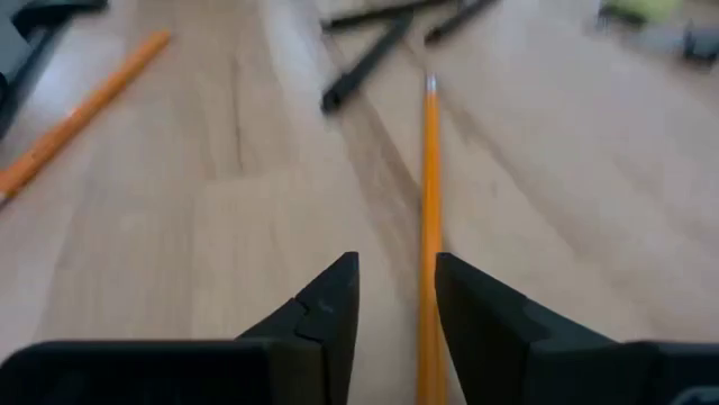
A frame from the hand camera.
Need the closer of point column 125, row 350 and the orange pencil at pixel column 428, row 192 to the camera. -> Point column 125, row 350, by the look of it.
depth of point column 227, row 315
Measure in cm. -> It's 11.8 cm away.
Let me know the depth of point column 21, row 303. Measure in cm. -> Depth: 11.7 cm.
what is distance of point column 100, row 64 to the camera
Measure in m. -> I'd estimate 0.220 m.
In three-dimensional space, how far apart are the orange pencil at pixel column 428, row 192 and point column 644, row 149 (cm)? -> Roughly 12.4 cm in a straight line.
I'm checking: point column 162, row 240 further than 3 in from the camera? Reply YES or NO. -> YES
